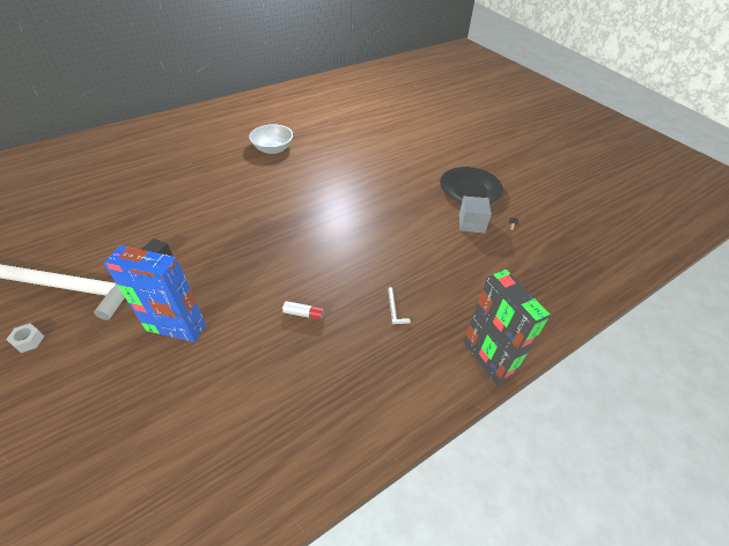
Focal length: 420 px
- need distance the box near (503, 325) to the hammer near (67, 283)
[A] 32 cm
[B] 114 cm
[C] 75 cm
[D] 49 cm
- C
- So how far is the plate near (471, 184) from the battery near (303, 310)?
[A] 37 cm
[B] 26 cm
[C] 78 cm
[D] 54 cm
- D
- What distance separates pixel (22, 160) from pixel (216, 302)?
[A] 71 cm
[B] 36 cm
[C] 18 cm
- A
